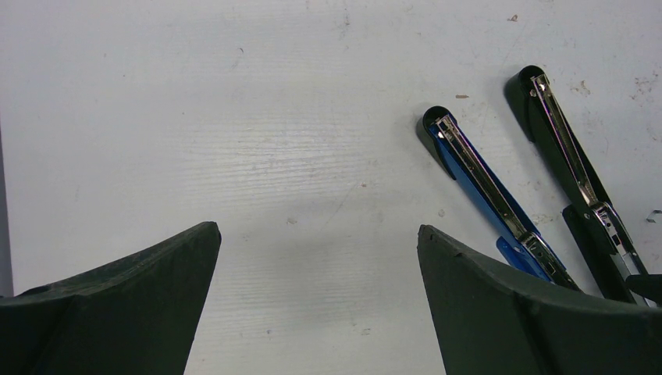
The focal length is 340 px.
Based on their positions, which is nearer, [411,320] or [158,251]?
[158,251]

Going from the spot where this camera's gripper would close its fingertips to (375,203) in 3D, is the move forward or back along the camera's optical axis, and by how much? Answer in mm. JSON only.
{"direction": "forward", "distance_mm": 155}

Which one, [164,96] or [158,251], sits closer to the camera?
[158,251]

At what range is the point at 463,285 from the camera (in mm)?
98

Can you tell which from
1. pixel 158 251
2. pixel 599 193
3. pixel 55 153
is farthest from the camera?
pixel 599 193

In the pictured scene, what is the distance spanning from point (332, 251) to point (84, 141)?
0.229 m

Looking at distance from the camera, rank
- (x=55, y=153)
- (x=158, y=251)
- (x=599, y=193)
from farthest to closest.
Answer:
(x=599, y=193)
(x=55, y=153)
(x=158, y=251)

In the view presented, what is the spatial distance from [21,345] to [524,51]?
1.279ft

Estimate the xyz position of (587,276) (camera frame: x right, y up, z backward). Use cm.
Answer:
(25.3, -8.3, -32.7)

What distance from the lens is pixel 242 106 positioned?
0.958 feet

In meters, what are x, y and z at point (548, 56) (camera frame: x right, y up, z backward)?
(0.212, 0.131, -0.323)

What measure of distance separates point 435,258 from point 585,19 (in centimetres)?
35.1

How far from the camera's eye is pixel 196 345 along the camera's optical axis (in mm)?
288

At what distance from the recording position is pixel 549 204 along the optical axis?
0.323m

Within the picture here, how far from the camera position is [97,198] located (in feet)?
0.916

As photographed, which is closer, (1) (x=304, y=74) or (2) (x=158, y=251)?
(2) (x=158, y=251)

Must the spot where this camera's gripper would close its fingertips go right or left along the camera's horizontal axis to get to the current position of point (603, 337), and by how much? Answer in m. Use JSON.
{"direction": "right", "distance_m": 0.045}

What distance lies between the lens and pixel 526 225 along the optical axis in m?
0.293

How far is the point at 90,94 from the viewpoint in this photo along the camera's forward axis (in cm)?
27.8

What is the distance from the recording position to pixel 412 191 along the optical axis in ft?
1.011

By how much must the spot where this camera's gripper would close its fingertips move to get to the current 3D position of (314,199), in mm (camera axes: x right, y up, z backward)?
(-7, 10, -149)

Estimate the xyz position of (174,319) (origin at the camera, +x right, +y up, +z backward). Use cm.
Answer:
(-4.9, -4.1, -10.7)

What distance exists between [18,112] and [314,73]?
246 mm

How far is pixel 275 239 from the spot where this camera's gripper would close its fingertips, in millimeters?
153

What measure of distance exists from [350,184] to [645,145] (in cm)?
30.1

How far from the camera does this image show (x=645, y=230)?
334 mm

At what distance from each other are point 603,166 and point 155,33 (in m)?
0.435
